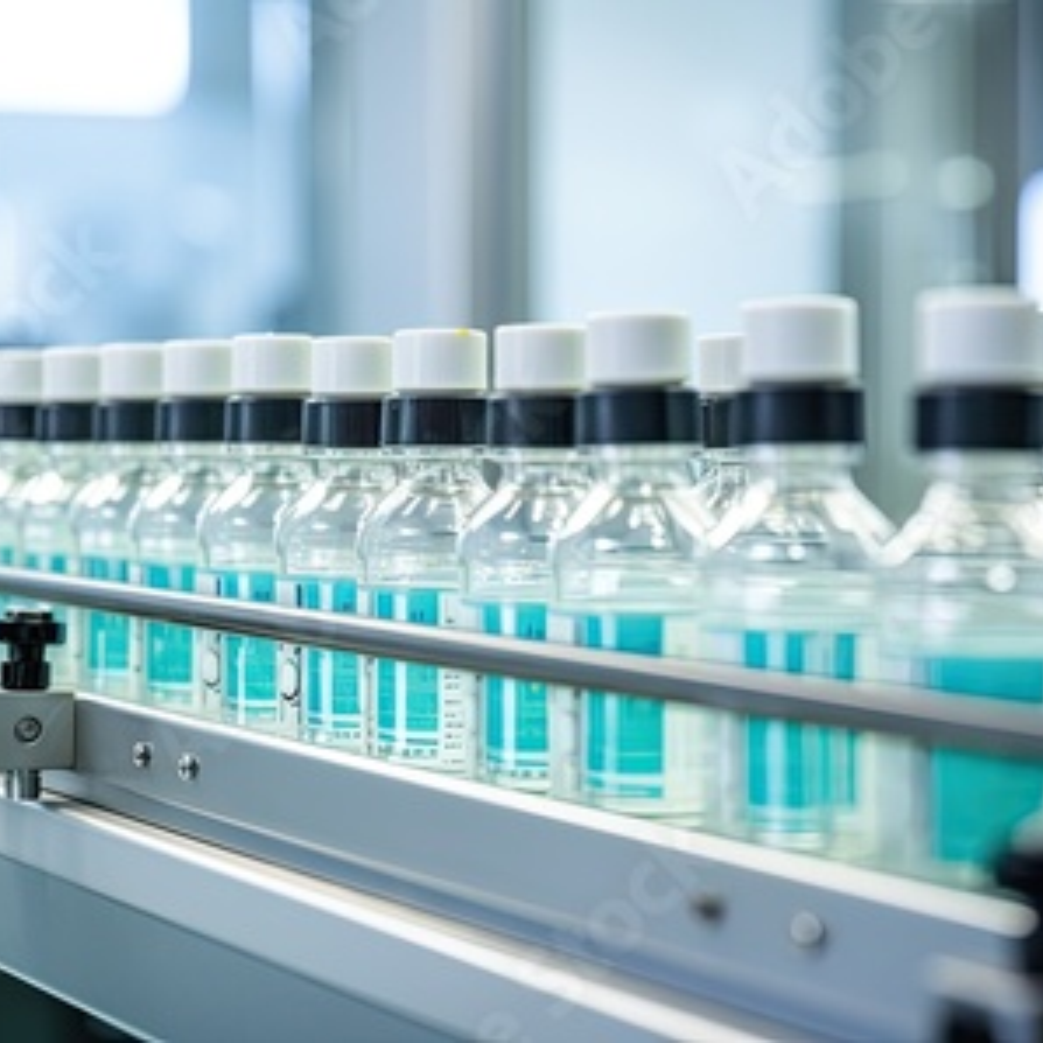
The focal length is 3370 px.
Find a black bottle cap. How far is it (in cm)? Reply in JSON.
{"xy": [985, 418], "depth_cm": 72.4}
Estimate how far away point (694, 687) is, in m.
0.748
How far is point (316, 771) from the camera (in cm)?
90.5
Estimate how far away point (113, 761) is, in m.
1.027
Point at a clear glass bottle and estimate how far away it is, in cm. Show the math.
Location: (985, 596)
Opposite edges: (985, 288), (985, 876)
Apparent size = 876 - 288 = 588 px
True size ≈ 12.9 cm
Depth = focal length · true size / apparent size = 3370 · 12.9 / 588 = 73.9 cm
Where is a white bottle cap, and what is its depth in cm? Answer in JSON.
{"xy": [978, 337], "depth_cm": 72.2}
